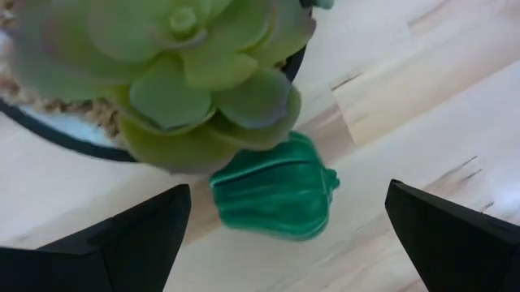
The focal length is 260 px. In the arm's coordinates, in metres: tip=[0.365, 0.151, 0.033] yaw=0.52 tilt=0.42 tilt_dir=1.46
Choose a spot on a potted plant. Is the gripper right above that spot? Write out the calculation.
Potted plant: at (175, 74)
Spot straight below the gripper: (286, 194)
Gap right in the picture ≈ -0.041 m
Gap up in the picture ≈ 0.037 m
Picture right, in the arm's axes = (cos(yaw), sin(yaw)) = (cos(0.52), sin(0.52)) = (0.868, 0.497)
Picture up, in the arm's axes = (-sin(yaw), cos(yaw)) = (-0.497, 0.868)
Move = gap right * picture right + gap up * picture up = -0.041 * (0.868, 0.497) + 0.037 * (-0.497, 0.868) = (-0.054, 0.012) m
Target = tip + move = (0.365, 0.151) + (-0.054, 0.012) = (0.311, 0.163) m
Length of the move = sqrt((-0.054)^2 + 0.012^2) = 0.055 m
Lined up (within 0.02 m)? 0.055 >= 0.02, so no
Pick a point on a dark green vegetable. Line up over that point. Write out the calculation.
Dark green vegetable: at (275, 188)
Spot straight below the gripper: (286, 194)
Gap right in the picture ≈ -0.005 m
Gap up in the picture ≈ 0.003 m
Picture right, in the arm's axes = (cos(yaw), sin(yaw)) = (cos(0.52), sin(0.52)) = (0.868, 0.497)
Picture up, in the arm's axes = (-sin(yaw), cos(yaw)) = (-0.497, 0.868)
Move = gap right * picture right + gap up * picture up = -0.005 * (0.868, 0.497) + 0.003 * (-0.497, 0.868) = (-0.006, 0.000) m
Target = tip + move = (0.365, 0.151) + (-0.006, 0.000) = (0.359, 0.151) m
Length of the move = sqrt((-0.006)^2 + 0.000^2) = 0.006 m
Lined up before moving (within 0.02 m)? 0.006 < 0.02, so yes
